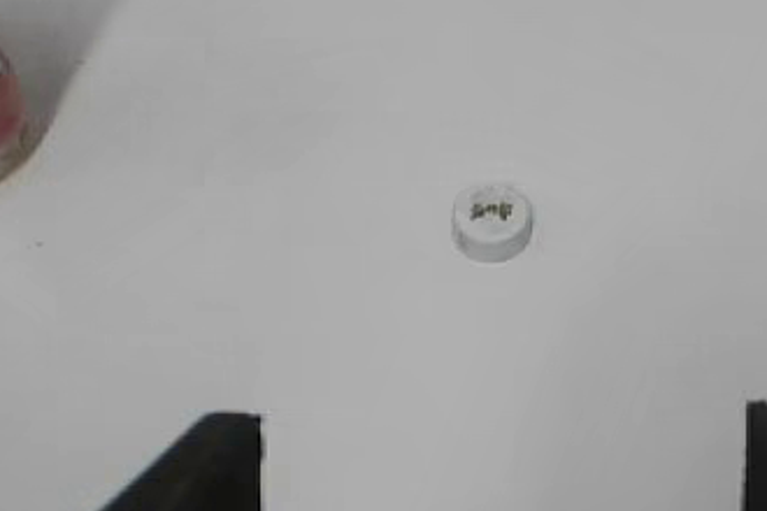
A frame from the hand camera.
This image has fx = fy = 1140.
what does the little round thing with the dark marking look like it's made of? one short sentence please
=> it looks like it's made of plastic.
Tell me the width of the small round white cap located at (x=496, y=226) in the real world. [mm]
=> 30 mm
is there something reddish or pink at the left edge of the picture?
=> yes, partly in view
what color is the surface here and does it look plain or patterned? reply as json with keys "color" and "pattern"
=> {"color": "light grey", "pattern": "plain"}
